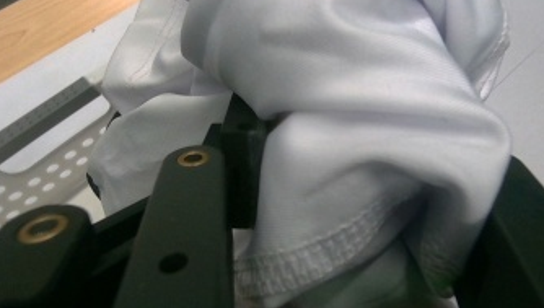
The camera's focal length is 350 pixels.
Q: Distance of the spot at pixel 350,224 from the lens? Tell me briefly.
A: 0.070 meters from the camera.
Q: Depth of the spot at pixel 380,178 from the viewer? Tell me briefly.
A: I'd say 0.068 meters.
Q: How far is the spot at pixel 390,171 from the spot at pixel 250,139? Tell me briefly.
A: Around 0.032 meters.
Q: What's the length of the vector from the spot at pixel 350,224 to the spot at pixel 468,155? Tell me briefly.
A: Around 0.026 meters, point to point.
